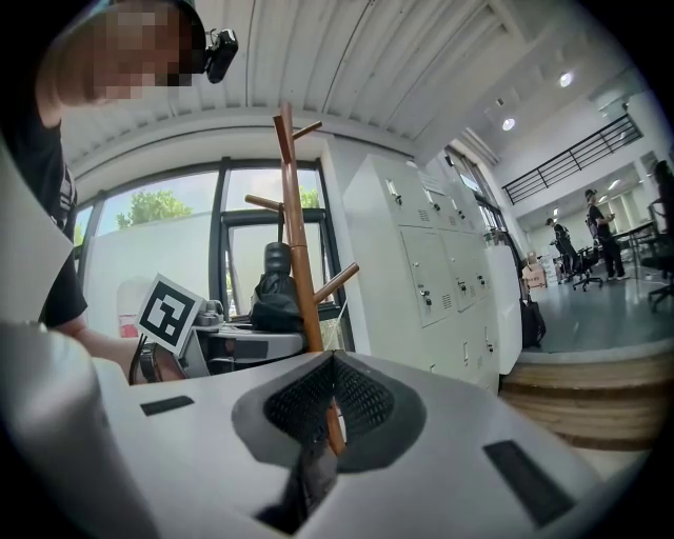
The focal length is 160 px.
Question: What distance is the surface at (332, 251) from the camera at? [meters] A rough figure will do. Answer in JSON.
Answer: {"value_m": 1.28}

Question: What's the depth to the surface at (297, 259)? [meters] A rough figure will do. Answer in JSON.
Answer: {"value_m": 0.25}

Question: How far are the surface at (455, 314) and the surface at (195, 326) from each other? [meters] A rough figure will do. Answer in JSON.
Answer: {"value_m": 0.92}

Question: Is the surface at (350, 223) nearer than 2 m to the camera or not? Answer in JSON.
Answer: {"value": true}

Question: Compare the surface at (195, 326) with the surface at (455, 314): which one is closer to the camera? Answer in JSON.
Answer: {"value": "surface at (195, 326)"}

